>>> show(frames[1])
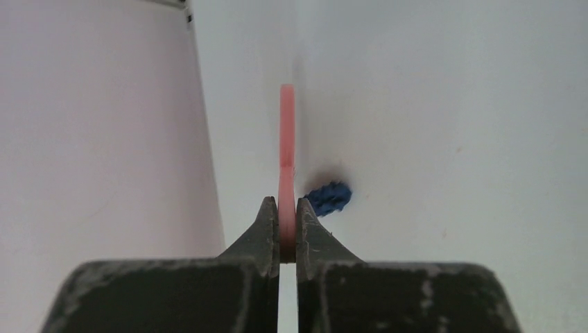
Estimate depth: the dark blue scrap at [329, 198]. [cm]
28.1
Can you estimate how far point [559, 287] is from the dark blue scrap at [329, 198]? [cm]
17.3
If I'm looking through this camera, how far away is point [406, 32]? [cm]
22.1
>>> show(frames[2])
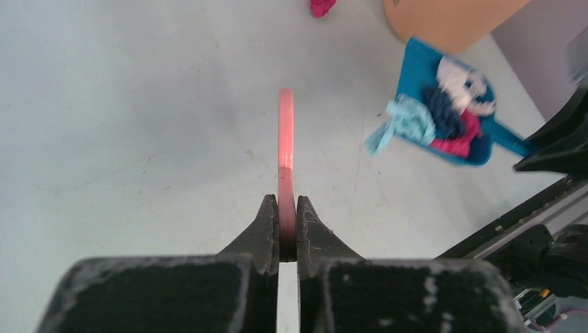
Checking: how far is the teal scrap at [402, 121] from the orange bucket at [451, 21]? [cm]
33.5
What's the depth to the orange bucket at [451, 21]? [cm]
49.2
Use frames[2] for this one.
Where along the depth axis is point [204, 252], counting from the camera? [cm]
39.3
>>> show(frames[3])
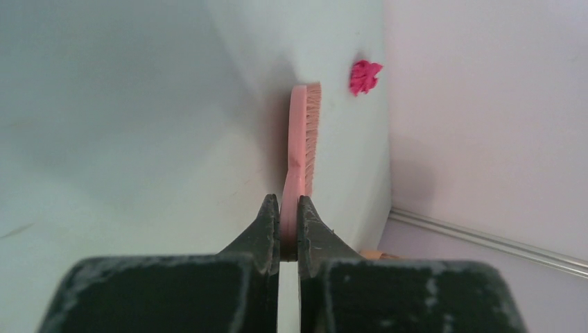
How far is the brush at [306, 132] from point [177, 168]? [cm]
7.9
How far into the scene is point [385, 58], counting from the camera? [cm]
45.2
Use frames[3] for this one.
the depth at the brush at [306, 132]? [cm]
18.9
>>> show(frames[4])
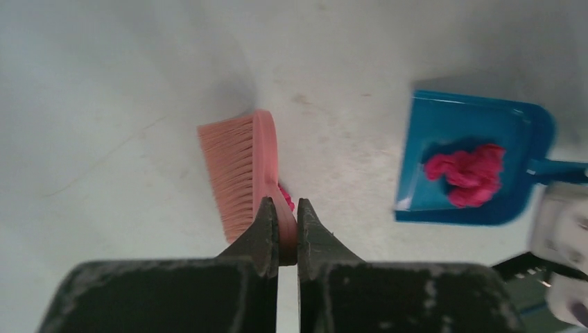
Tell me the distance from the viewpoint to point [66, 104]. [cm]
23.8
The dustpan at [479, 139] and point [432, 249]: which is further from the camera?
point [432, 249]
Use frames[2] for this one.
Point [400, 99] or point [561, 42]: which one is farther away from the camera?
point [561, 42]
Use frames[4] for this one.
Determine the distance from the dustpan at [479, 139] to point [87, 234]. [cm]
38.2
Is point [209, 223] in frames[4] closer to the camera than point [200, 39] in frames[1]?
yes
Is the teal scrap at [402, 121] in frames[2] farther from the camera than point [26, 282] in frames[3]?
yes
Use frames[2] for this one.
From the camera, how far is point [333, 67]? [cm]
52.5
